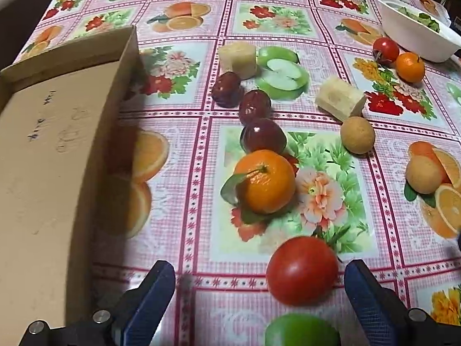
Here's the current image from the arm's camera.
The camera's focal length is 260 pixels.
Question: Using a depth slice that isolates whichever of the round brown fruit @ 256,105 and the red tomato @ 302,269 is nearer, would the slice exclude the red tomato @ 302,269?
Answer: No.

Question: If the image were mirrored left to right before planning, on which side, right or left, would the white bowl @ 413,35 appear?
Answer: Left.

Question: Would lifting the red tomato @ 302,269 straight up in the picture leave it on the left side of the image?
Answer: No.

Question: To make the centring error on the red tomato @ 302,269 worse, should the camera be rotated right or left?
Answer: Left.

